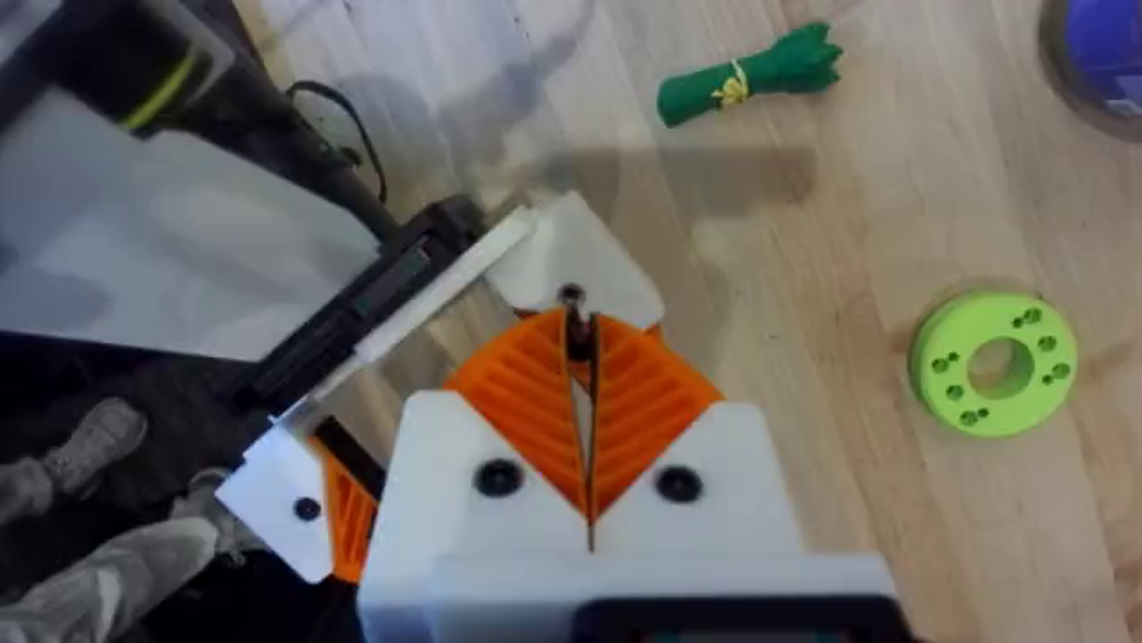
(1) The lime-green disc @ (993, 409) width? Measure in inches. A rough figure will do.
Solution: It measures about 4in.
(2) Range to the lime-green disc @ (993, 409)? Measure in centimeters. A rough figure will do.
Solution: About 39cm from the camera.
